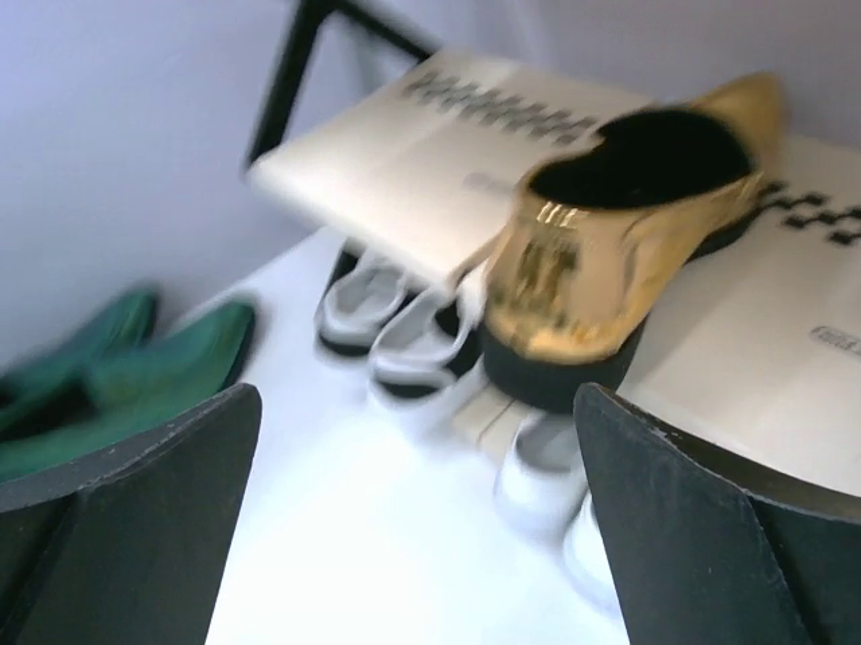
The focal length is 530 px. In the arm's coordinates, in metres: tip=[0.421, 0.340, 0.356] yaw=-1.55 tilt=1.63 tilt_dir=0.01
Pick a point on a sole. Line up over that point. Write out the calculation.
Sole: at (545, 386)
Spot straight below the gripper: (453, 538)
Error right in the image ≈ 0.046 m
Error up in the image ≈ 0.051 m
Image right, in the arm's axes = (cos(yaw), sin(yaw)) = (cos(-1.55), sin(-1.55)) = (0.021, -1.000)
Image up, in the arm's axes = (-sin(yaw), cos(yaw)) = (1.000, 0.021)
Move = error right × image right + error up × image up = 0.046 × (0.021, -1.000) + 0.051 × (1.000, 0.021) = (0.052, -0.045) m
Target = tip + move = (0.421, 0.340) + (0.052, -0.045) = (0.473, 0.295) m
Distance to move = √(0.052² + (-0.045)²) = 0.069 m
Lined up to begin with (within 0.02 m)? 0.069 ≥ 0.02, so no
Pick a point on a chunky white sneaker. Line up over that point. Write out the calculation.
Chunky white sneaker: at (425, 355)
Spot straight below the gripper: (453, 538)
Error right in the image ≈ -0.028 m
Error up in the image ≈ 0.200 m
Image right, in the arm's axes = (cos(yaw), sin(yaw)) = (cos(-1.55), sin(-1.55)) = (0.021, -1.000)
Image up, in the arm's axes = (-sin(yaw), cos(yaw)) = (1.000, 0.021)
Move = error right × image right + error up × image up = -0.028 × (0.021, -1.000) + 0.200 × (1.000, 0.021) = (0.199, 0.032) m
Target = tip + move = (0.421, 0.340) + (0.199, 0.032) = (0.620, 0.372) m
Distance to move = √(0.199² + 0.032²) = 0.202 m
Lined up to begin with (within 0.02 m)? 0.202 ≥ 0.02, so no
